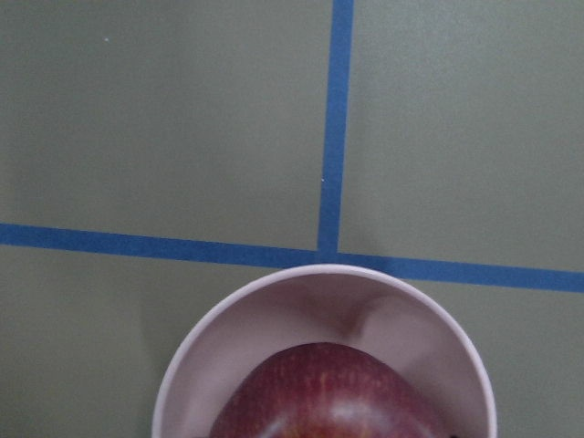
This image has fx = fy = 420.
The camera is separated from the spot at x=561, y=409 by 20.8 centimeters.
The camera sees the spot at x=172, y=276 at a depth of 20.2 centimeters.
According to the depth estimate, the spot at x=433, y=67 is 20.3 centimeters from the camera.
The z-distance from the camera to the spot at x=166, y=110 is 20.1 centimeters.
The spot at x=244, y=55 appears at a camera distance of 20.1 centimeters.
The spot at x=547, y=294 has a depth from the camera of 20.7 centimeters.
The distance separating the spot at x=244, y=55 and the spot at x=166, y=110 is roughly 4.5 centimeters.
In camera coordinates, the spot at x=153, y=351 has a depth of 20.2 centimeters.
